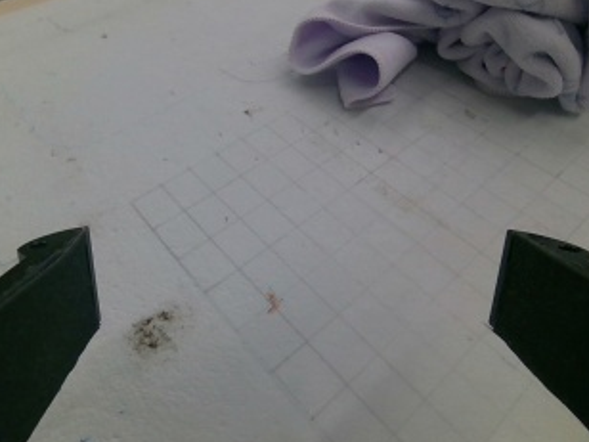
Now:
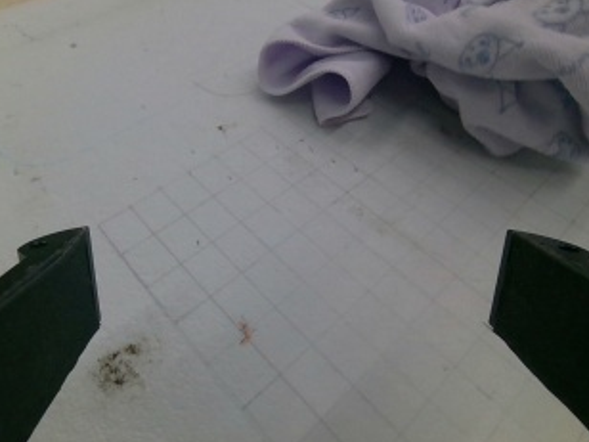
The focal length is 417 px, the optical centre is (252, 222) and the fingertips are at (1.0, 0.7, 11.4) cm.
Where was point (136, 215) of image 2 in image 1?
[167, 193]
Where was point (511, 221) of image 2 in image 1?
[536, 200]
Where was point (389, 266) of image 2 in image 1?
[413, 242]
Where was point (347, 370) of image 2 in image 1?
[372, 338]
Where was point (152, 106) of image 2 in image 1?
[180, 92]
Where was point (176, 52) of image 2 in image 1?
[204, 41]
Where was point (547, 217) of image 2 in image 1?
[574, 196]
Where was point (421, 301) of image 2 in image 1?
[445, 275]
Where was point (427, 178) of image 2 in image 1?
[451, 159]
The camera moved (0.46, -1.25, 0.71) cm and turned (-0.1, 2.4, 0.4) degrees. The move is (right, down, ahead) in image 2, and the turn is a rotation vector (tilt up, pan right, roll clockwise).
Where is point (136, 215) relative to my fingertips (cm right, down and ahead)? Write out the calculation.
In image 1: (167, 193)
Lens distortion: small
With the camera's turn undone = (167, 193) rotated by (0.1, -2.4, -0.4) degrees = (148, 193)
Disparity in y = 193 - 215 = -22 px
Pixels from centre = 193 - 222 = -29 px
Depth = (focal length * move down - pixels from centre * move ahead) / disparity = (417 * (-1.25) - (-29) * 0.71) / (-22) = (-521.25 - (-20.59)) / (-22) = -500.66 / (-22) = 22.8 cm
Right of the camera = (x - centre x) * depth / focal length = (136 - 252) * 22.8 / 417 = -6.3 cm
Down from the camera = (y - centre y) * depth / focal length = (215 - 222) * 22.8 / 417 = -0.4 cm
Offset = (right, down, depth) - fingertips = (-6.3, -0.4, 22.8) - (1.0, 0.7, 11.4) = (-7.3, -1.1, 11.4) cm
Between the fingers? no
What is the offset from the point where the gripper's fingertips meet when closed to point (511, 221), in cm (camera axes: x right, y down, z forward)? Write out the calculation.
In image 1: (536, 200)
Lens distortion: small
With the camera's turn undone = (536, 200) rotated by (0.1, -2.4, -0.4) degrees = (511, 198)
Disparity in y = 198 - 221 = -23 px
Pixels from centre = 198 - 222 = -24 px
Depth = (focal length * move down - pixels from centre * move ahead) / disparity = (417 * (-1.25) - (-24) * 0.71) / (-23) = (-521.25 - (-17.04)) / (-23) = -504.21 / (-23) = 21.9 cm
Right of the camera = (x - centre x) * depth / focal length = (511 - 252) * 21.9 / 417 = 13.6 cm
Down from the camera = (y - centre y) * depth / focal length = (221 - 222) * 21.9 / 417 = -0.1 cm
Offset = (right, down, depth) - fingertips = (13.6, -0.1, 21.9) - (1.0, 0.7, 11.4) = (12.6, -0.8, 10.5) cm
Between the fingers? no
